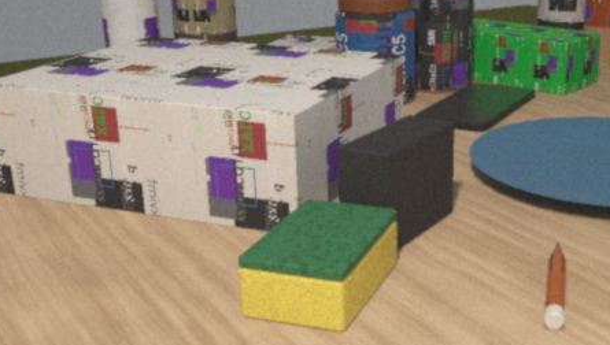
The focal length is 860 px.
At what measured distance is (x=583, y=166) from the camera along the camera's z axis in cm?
65.8

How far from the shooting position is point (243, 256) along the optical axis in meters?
0.450

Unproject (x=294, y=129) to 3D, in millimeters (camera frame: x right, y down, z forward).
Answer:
(-6, -27, 537)

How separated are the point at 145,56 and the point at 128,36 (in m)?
0.325

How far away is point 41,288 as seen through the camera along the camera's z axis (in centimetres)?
50.8

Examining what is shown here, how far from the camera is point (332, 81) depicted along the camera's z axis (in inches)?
24.27

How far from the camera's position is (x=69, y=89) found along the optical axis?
24.15 inches

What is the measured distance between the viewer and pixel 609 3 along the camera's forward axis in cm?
102.9

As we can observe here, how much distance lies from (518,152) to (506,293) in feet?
0.774

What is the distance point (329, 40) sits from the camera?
42.19 inches

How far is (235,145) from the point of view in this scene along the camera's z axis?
1.836ft

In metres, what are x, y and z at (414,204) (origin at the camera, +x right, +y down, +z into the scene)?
(0.069, 0.020, 0.539)

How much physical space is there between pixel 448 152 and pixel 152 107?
0.196 meters

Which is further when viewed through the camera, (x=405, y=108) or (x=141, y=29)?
(x=141, y=29)

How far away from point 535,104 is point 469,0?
13.0cm
